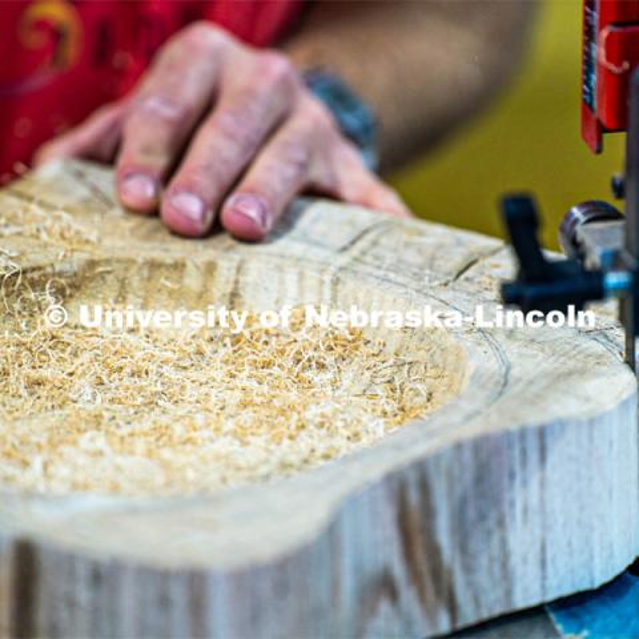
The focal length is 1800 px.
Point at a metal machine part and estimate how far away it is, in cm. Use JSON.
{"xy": [587, 220], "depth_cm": 77.9}
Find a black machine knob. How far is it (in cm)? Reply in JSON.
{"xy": [542, 270], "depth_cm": 73.1}
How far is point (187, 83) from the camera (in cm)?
108.9
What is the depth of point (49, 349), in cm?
88.1
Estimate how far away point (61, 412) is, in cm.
82.2
